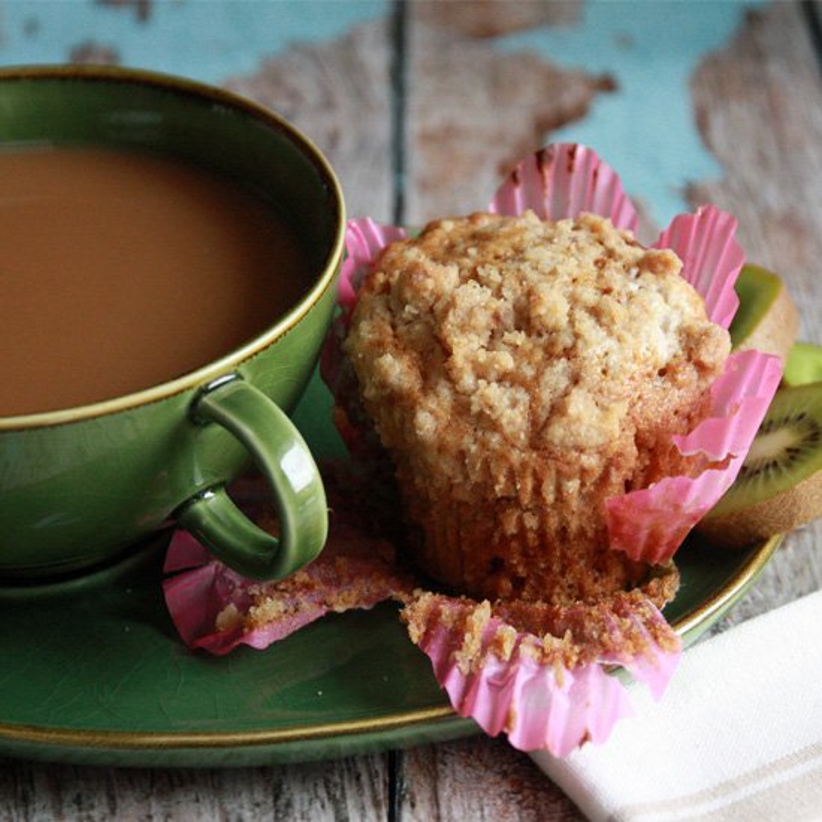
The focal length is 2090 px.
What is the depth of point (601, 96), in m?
0.64
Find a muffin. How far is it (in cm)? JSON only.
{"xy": [529, 393], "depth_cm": 38.3}
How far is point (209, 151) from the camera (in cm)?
43.6
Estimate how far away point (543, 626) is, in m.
0.38
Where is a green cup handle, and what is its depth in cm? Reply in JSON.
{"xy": [280, 476], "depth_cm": 35.6}
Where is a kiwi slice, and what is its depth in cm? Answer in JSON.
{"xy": [764, 314], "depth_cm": 44.0}
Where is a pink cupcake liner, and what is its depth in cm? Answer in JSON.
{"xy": [514, 637], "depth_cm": 37.6}
